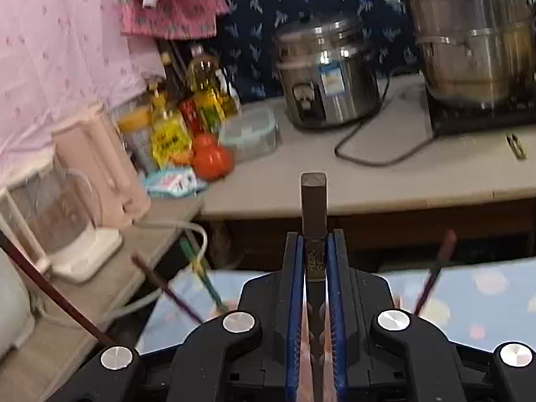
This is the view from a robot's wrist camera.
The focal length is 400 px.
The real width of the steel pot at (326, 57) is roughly 23 centimeters.
